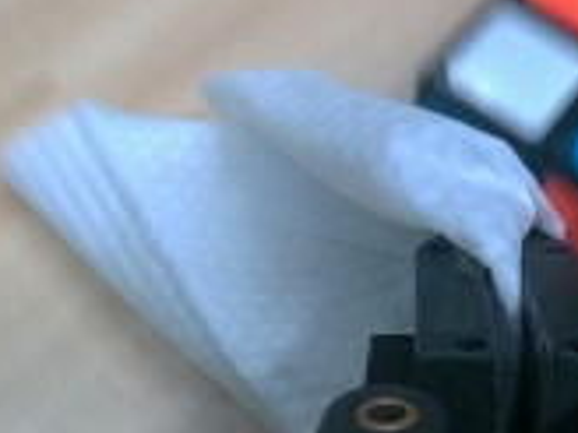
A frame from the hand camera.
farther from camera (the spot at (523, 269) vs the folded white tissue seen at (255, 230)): folded white tissue seen at (255, 230)
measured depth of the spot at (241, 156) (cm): 12.6
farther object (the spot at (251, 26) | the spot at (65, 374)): spot at (251, 26)
